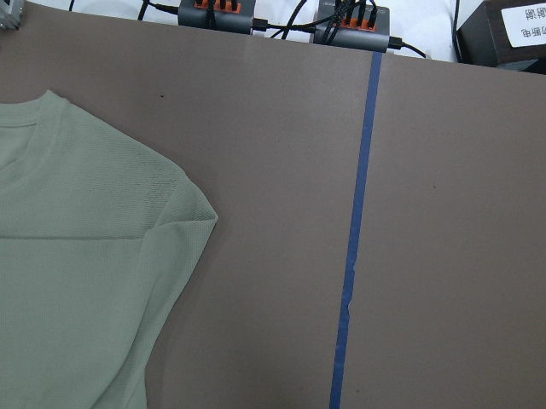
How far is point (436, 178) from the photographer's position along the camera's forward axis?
404mm

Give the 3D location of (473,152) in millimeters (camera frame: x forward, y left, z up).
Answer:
(408, -207, 53)

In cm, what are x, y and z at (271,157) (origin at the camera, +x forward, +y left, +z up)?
(40.3, 0.2, 4.7)

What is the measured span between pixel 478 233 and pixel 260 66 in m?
0.28

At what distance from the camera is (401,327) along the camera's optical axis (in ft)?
1.27

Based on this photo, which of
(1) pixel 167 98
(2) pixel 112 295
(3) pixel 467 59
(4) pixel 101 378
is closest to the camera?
(4) pixel 101 378

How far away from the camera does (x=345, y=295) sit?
388 millimetres

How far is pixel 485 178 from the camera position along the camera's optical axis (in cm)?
40.5

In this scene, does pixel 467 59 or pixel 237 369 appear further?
pixel 467 59

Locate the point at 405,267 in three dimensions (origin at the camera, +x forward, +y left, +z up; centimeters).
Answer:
(39.3, -13.1, -6.5)

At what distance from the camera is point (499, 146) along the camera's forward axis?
16.09 inches

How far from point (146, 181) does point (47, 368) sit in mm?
198

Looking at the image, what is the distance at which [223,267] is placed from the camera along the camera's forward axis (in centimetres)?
38.9

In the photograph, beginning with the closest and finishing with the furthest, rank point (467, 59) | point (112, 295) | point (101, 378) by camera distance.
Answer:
point (101, 378), point (112, 295), point (467, 59)

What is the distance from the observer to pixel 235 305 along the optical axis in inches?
15.18

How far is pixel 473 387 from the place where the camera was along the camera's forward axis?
1.250ft

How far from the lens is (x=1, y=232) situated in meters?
0.39

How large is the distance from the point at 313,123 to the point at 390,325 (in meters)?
0.21

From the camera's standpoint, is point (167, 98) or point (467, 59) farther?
point (467, 59)

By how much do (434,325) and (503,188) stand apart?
0.516ft

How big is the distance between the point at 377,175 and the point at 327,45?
0.569 ft

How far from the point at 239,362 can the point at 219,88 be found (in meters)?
0.28
